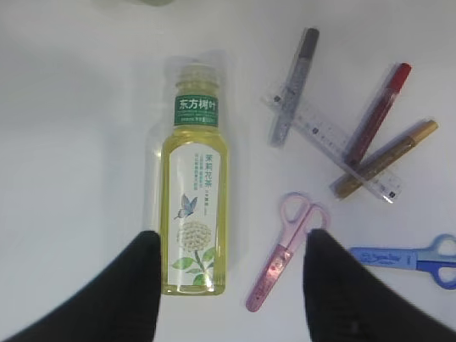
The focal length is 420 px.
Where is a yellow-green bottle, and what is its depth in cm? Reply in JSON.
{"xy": [194, 152], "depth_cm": 35.5}
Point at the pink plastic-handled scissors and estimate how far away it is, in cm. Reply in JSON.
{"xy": [296, 227], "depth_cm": 41.9}
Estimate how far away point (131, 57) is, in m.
0.421
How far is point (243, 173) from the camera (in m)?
0.420
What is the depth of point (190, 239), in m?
0.348
